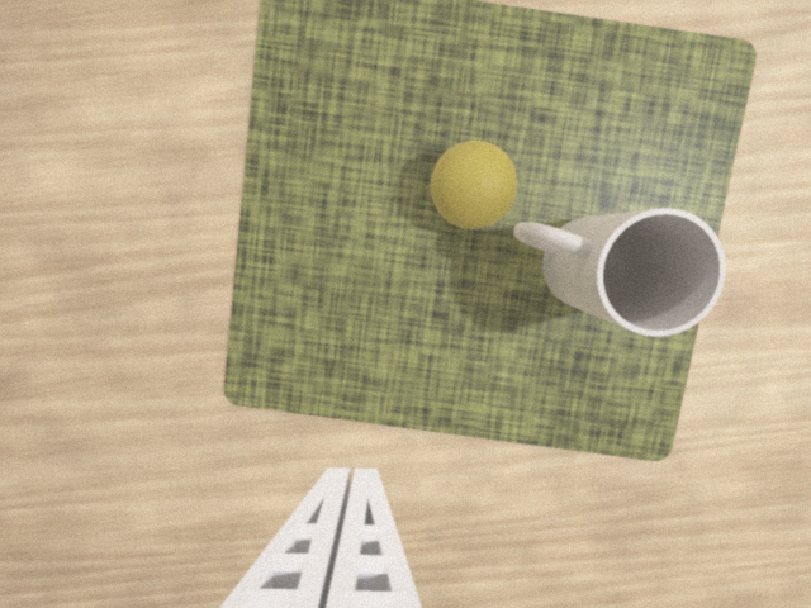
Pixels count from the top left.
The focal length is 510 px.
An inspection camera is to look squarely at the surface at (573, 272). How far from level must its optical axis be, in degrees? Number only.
0
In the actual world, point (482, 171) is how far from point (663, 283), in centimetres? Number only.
13.3
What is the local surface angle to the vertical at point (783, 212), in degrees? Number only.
90
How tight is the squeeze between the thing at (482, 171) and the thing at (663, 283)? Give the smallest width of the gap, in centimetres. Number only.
1.1
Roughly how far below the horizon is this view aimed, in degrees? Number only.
83
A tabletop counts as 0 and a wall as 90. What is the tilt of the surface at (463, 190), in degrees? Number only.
24
